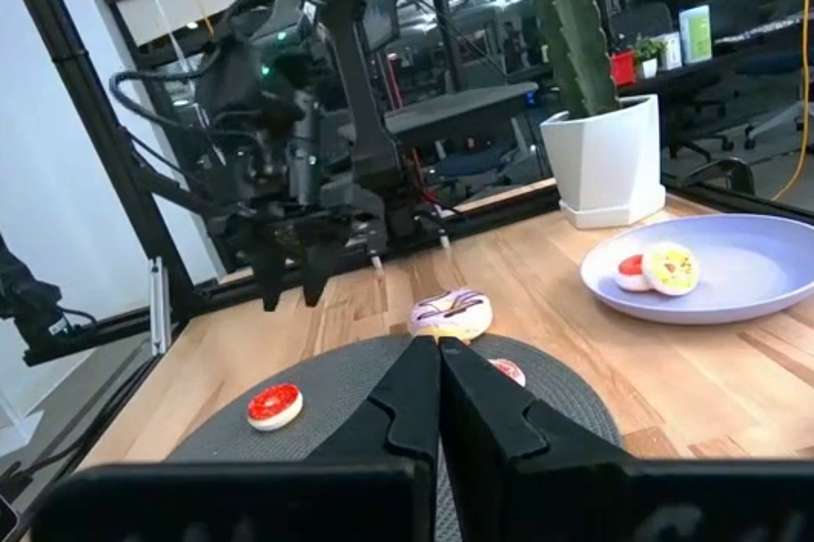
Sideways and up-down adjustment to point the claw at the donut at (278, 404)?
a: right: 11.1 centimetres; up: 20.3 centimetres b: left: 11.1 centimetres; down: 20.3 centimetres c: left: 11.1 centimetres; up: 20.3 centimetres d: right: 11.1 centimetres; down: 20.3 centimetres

b

